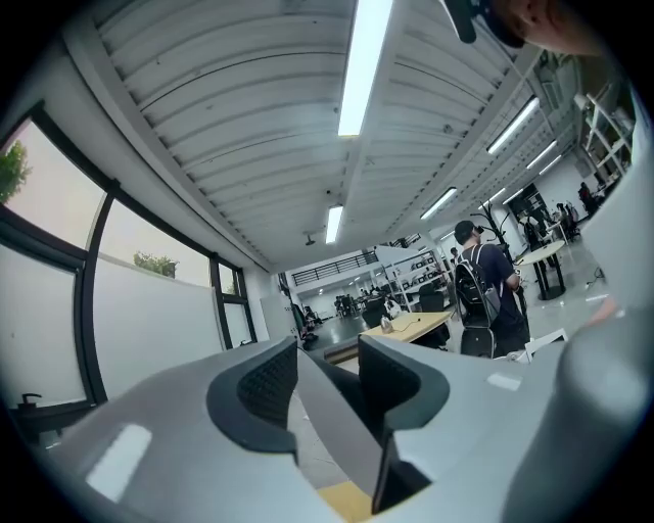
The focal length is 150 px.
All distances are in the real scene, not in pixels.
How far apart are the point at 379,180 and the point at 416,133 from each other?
0.870 metres

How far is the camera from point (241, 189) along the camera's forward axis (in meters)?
1.590

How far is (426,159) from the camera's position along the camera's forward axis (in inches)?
74.03

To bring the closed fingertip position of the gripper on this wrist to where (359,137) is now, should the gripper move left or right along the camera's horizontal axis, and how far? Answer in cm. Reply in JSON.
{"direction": "right", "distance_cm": 32.4}

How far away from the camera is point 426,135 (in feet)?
4.705

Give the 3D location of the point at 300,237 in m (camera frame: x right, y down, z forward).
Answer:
(-0.517, -0.506, 3.205)

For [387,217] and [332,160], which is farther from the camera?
[387,217]

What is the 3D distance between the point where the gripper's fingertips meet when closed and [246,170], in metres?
1.812

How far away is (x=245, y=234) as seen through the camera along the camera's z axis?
96.74 inches

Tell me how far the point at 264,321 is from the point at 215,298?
3.513ft

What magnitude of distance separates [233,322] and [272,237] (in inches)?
64.97

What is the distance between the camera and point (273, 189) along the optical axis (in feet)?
5.794

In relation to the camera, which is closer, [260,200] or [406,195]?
[260,200]

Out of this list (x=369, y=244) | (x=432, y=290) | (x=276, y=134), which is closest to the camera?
(x=276, y=134)

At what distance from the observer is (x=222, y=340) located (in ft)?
5.473

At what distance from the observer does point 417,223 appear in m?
3.783

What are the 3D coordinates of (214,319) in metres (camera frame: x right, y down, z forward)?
(-1.451, 0.754, 1.696)

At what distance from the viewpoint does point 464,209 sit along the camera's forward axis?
3.570 metres

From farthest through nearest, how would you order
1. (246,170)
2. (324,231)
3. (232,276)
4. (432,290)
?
(324,231), (232,276), (432,290), (246,170)

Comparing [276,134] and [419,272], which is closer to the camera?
[276,134]

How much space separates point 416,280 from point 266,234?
3789mm

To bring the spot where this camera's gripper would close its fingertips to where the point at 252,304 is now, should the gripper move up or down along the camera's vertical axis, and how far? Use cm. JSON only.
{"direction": "down", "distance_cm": 77.1}

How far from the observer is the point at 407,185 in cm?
245.9

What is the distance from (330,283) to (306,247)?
1.447m

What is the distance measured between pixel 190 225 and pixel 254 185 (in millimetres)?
871

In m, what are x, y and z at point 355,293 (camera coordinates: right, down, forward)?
(0.950, 1.039, 4.869)

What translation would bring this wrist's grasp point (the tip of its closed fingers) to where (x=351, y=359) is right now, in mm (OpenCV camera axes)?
(553, 2102, 2951)
